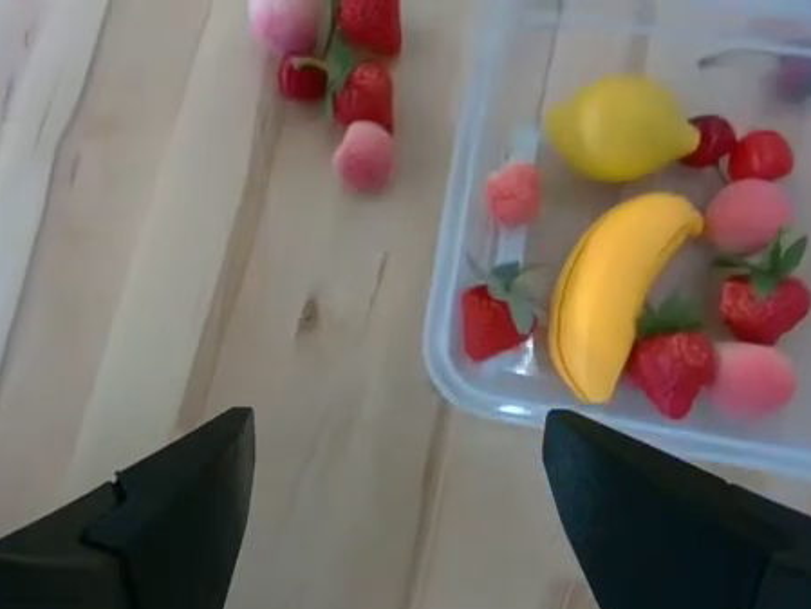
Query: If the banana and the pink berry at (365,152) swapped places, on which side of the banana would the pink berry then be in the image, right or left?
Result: right
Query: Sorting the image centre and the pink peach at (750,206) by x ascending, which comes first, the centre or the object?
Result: the centre
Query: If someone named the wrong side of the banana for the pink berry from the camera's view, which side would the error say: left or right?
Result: right
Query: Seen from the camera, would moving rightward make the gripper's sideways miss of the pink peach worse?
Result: no
